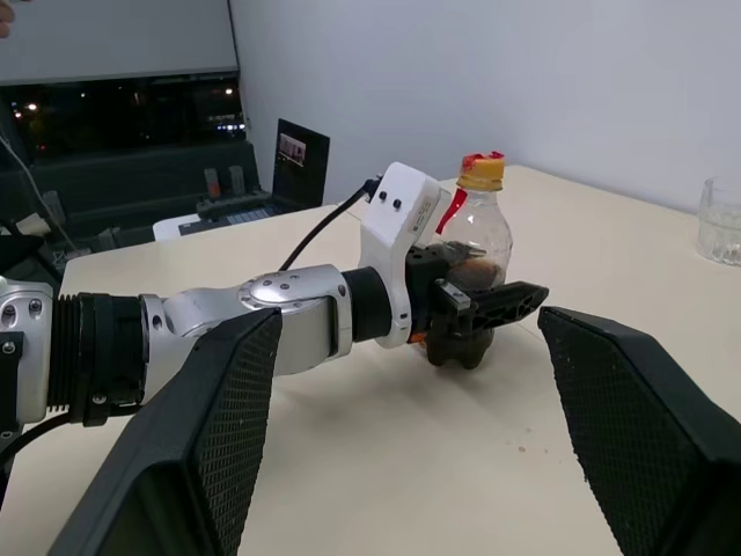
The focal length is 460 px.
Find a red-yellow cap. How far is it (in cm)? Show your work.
Pixel: (481, 170)
Endpoints: (460, 172), (503, 172)
Size in the image = 503 - 460 = 43 px
Real size ≈ 2.9 cm
Depth = focal length × real size / size in the image = 460 × 2.9 / 43 = 31.0 cm
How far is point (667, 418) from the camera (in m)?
0.062
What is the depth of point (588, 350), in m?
0.082
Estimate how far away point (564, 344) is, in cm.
9.2
